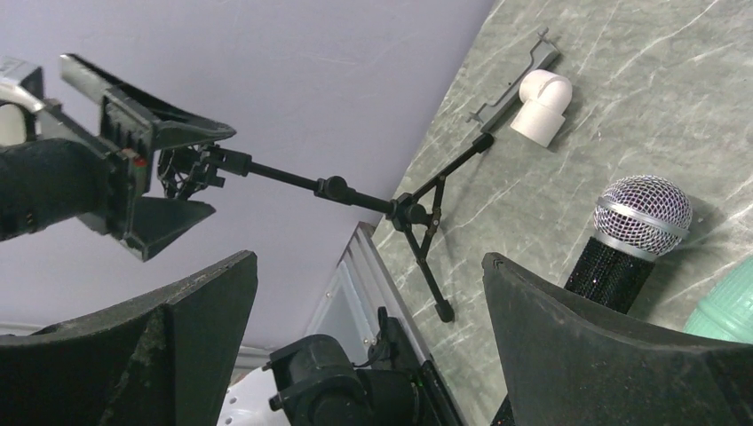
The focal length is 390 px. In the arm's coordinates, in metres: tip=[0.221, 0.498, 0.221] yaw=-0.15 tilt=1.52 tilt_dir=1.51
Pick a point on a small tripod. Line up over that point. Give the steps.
Small tripod: at (189, 164)
Where the gripper would land: (654, 337)
Offset right in the image ≈ -0.218 m
Offset up in the image ≈ 0.174 m
Image right, in the arm's axes = (cos(yaw), sin(yaw)) = (cos(-0.15), sin(-0.15)) = (0.989, -0.149)
Image up, in the arm's axes = (-sin(yaw), cos(yaw)) = (0.149, 0.989)
Move = offset right × image right + offset up × image up = -0.218 × (0.989, -0.149) + 0.174 × (0.149, 0.989) = (-0.190, 0.205) m
New position = tip + move = (0.221, 0.498) + (-0.190, 0.205) = (0.031, 0.703) m
Distance to move = √((-0.190)² + 0.205²) = 0.280 m
Lined up already (within 0.02 m)? 0.280 ≥ 0.02, so no
